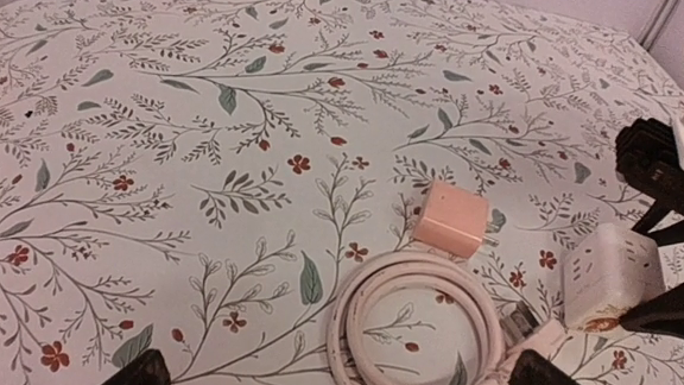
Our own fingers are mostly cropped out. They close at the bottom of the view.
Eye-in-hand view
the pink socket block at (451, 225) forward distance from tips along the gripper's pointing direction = 5.8 inches
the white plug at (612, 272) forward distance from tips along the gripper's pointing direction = 3.8 inches
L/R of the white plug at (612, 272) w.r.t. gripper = right
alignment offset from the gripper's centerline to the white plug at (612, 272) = right 6.5 inches; down 2.1 inches
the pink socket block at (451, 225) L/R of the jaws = right
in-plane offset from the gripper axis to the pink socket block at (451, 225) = right 2.7 inches; down 1.8 inches
